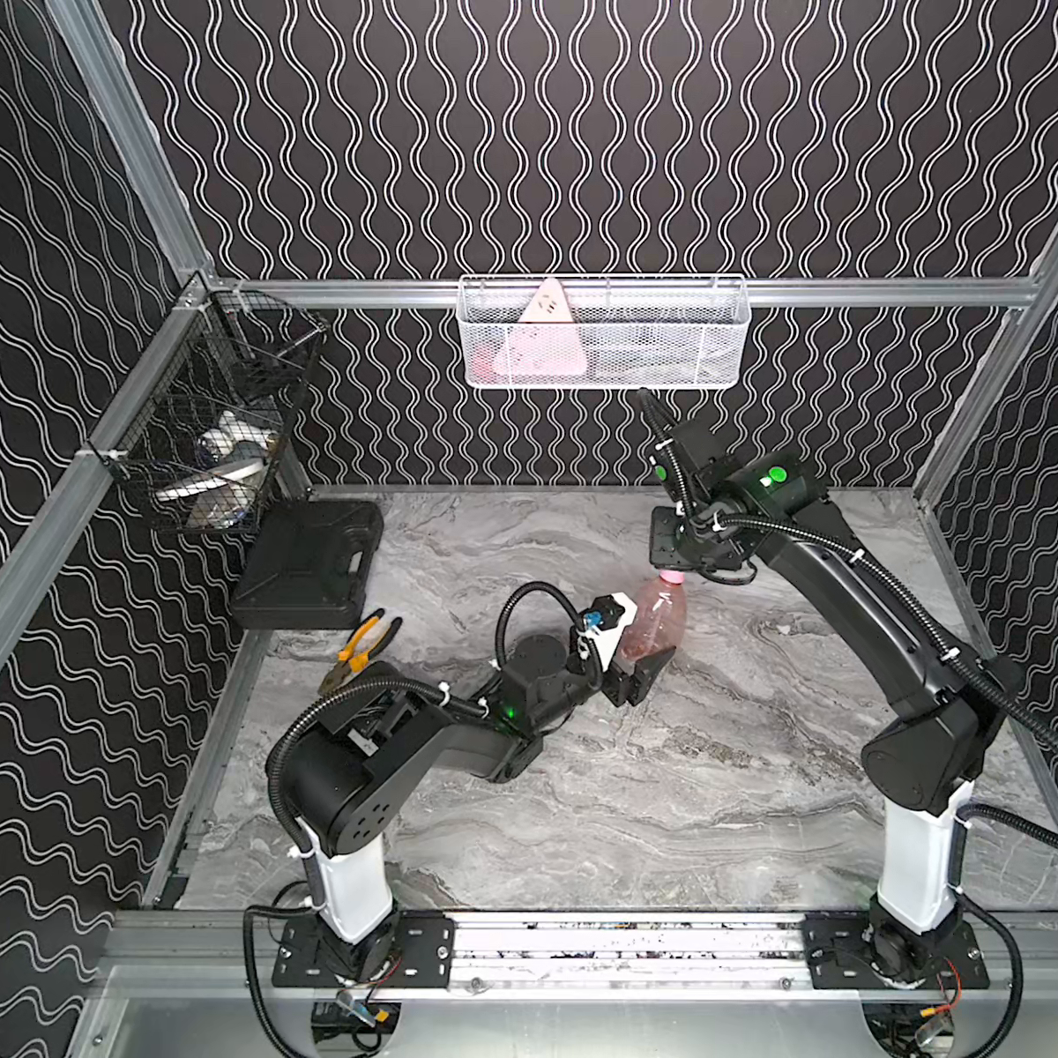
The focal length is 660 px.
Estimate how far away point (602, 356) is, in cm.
97.7
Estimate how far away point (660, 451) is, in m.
0.624
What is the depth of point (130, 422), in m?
0.753
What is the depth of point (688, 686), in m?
0.983
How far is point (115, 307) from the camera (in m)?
0.783
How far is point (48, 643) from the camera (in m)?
0.682
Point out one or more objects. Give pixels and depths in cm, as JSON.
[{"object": "white items in mesh basket", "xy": [221, 490], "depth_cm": 75.2}, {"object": "aluminium base rail", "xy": [152, 955], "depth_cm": 77.3}, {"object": "pink triangular card", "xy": [546, 341], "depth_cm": 89.9}, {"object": "black wire mesh basket", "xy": [199, 450], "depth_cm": 86.0}, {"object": "aluminium frame post", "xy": [89, 38], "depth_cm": 70.9}, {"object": "black plastic tool case", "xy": [304, 562], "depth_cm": 105.8}]
